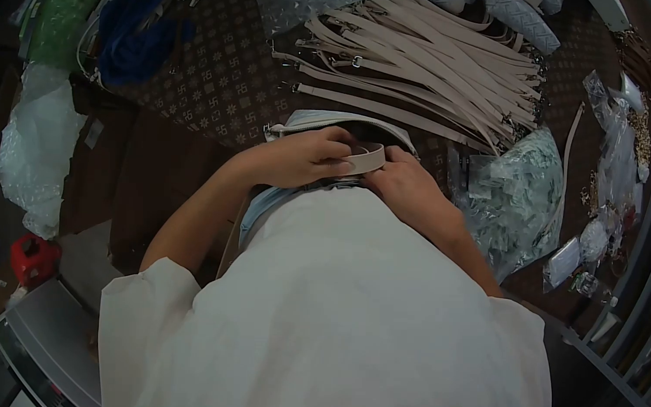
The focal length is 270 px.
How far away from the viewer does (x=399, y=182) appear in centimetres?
29.6

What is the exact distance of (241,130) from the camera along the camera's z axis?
0.503 meters

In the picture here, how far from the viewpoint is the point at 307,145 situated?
10.79 inches

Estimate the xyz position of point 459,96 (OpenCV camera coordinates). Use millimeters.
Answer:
(258, -218, 451)

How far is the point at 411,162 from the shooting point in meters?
0.316

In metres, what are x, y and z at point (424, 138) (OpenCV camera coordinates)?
(0.201, -0.138, 0.516)

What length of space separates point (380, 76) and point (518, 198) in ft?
1.206

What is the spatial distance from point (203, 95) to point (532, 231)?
0.766 meters

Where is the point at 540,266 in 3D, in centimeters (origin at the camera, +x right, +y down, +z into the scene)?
(57.7, 16.3, 53.1)

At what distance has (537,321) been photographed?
8.24 inches

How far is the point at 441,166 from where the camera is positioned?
506 mm

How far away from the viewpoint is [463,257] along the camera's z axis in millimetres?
276

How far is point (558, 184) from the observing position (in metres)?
0.430

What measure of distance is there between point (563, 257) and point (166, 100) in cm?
108.0

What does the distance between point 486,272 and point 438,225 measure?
10.7 cm

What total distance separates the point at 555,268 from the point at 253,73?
0.893m

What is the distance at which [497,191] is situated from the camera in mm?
460

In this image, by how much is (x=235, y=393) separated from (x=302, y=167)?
215 millimetres
